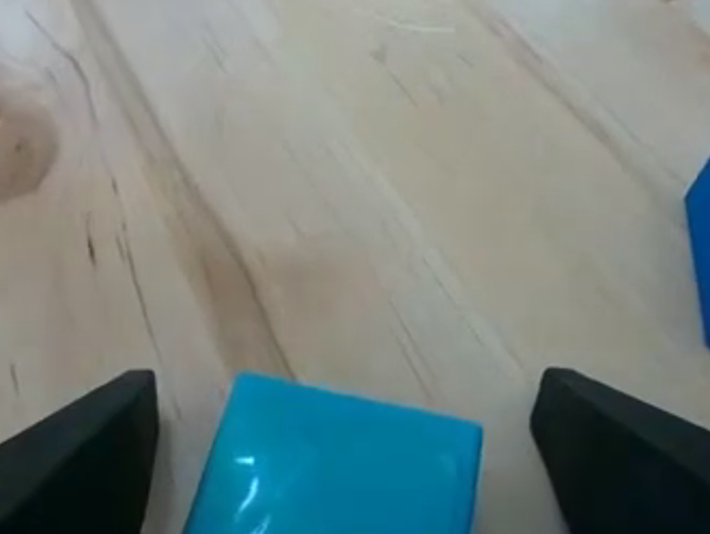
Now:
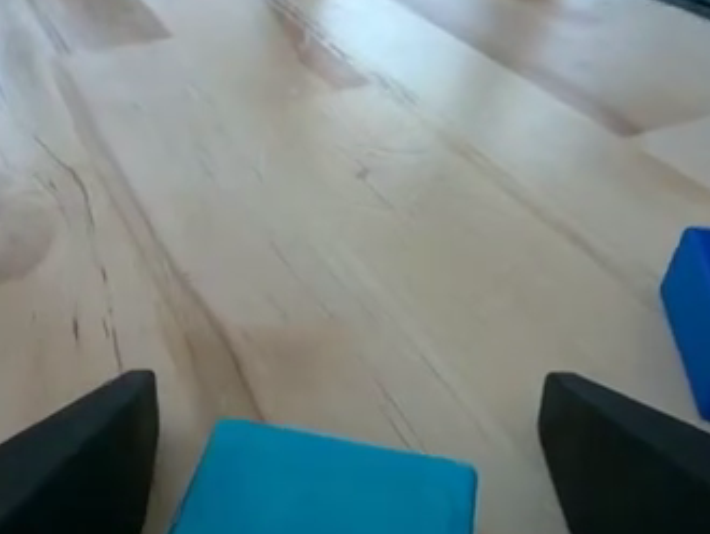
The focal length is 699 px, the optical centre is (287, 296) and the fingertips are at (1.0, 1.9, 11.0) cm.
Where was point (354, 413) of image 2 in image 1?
[367, 339]
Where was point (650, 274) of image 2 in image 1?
[676, 178]
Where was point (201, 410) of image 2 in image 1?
[219, 340]
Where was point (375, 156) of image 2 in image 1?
[394, 30]
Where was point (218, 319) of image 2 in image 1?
[232, 237]
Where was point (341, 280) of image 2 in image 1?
[358, 191]
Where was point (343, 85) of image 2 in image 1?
out of view
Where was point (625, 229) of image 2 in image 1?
[653, 119]
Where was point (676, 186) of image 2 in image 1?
out of view
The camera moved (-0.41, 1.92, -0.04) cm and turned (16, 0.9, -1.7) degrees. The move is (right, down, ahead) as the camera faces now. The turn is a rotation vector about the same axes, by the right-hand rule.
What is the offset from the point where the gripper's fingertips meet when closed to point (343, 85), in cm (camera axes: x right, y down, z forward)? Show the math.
Same point in image 1: out of view, so can't triangulate
Estimated depth ≈ 20.2 cm
Right of the camera = (x − centre x) × depth ÷ focal length = (343 − 287) × 20.2 ÷ 699 = 1.6 cm
Down from the camera = (y − centre y) × depth ÷ focal length = (85 − 296) × 20.2 ÷ 699 = -6.1 cm
Offset = (right, down, depth) − fingertips = (1.6, -6.1, 20.2) − (1.0, 1.9, 11.0) = (0.6, -8.0, 9.2) cm
Between the fingers? no
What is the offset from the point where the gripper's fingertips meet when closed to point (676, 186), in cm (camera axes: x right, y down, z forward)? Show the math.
Same point in image 1: out of view, so can't triangulate
Estimated depth ≈ 16.6 cm
Right of the camera = (x − centre x) × depth ÷ focal length = (676 − 287) × 16.6 ÷ 699 = 9.2 cm
Down from the camera = (y − centre y) × depth ÷ focal length = (186 − 296) × 16.6 ÷ 699 = -2.6 cm
Offset = (right, down, depth) − fingertips = (9.2, -2.6, 16.6) − (1.0, 1.9, 11.0) = (8.2, -4.5, 5.6) cm
Between the fingers? no
